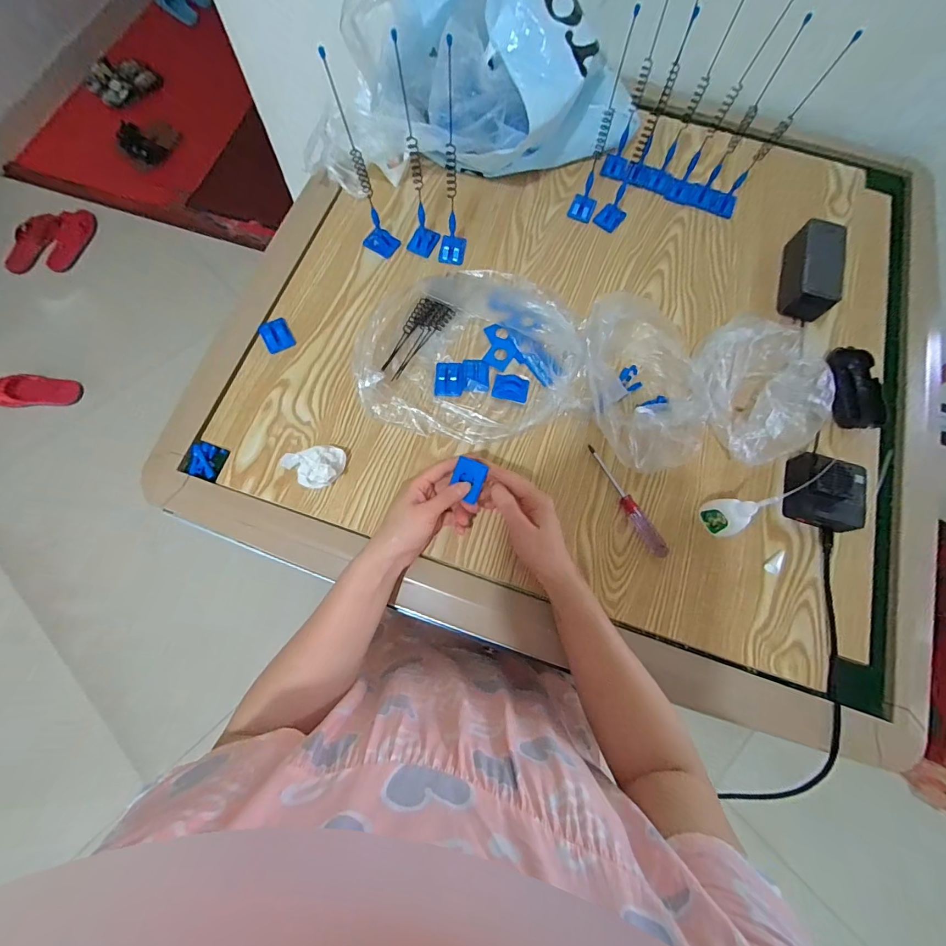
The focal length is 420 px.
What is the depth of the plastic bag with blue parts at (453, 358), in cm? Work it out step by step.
Edges: (352, 360), (584, 360)
Actual size across the line of sight: about 28.8 cm
Apparent size = 584 - 352 = 232 px
Depth = focal length * actual size / apparent size = 420 * 28.8 / 232 = 52.1 cm
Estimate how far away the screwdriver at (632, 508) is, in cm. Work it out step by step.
Edges: (587, 449), (666, 557)
Actual size across the line of sight: about 15.6 cm
Apparent size = sqrt((666 - 587)^2 + (557 - 449)^2) = 134 px
Depth = focal length * actual size / apparent size = 420 * 15.6 / 134 = 48.9 cm
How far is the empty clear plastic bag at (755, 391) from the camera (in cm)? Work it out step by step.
Edges: (757, 317), (757, 466)
Actual size across the line of sight: about 18.4 cm
Apparent size = 466 - 317 = 149 px
Depth = focal length * actual size / apparent size = 420 * 18.4 / 149 = 51.9 cm
